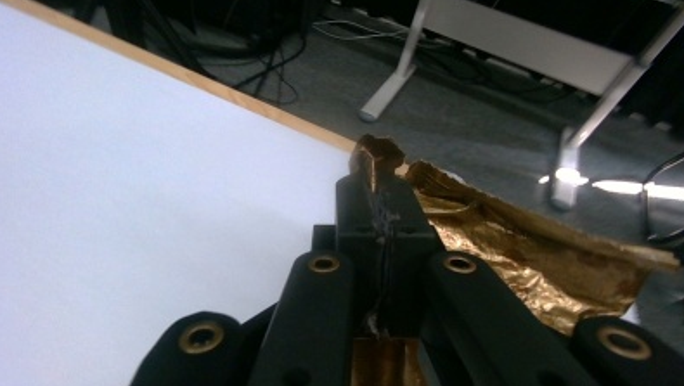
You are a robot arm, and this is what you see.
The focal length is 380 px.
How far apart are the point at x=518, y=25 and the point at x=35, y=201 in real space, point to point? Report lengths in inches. ~60 in
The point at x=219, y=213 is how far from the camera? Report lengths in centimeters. ~28 cm
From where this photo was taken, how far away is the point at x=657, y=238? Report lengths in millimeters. ~1339 mm
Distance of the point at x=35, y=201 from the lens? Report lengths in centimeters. ~26 cm
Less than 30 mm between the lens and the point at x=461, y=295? No
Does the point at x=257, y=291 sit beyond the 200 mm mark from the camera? Yes
